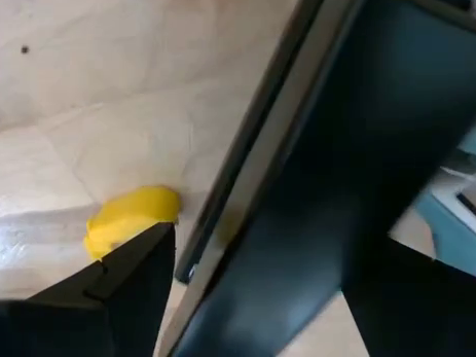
### camera view, up or down, to get the fingers pointed at the black stapler
Up

### In order to align with the black stapler, should the arm translate left or right?
Right

### remaining gripper advance to the yellow stapler remover, in cm? Round it.
2 centimetres

### For the next grasp on the yellow stapler remover, shift left or shift right?
Left

